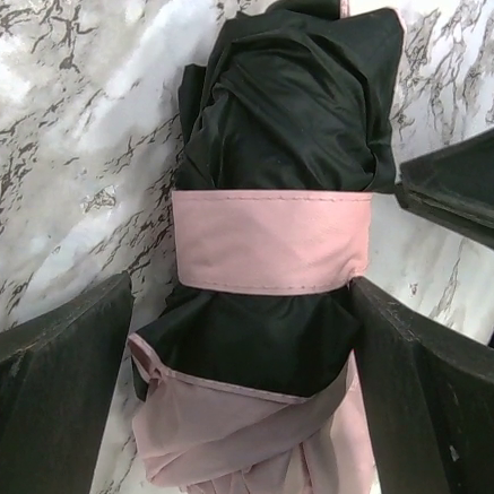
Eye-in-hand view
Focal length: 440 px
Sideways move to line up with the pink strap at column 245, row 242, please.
Right: 0.3 centimetres.
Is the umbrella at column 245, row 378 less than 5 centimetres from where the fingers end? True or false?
True.
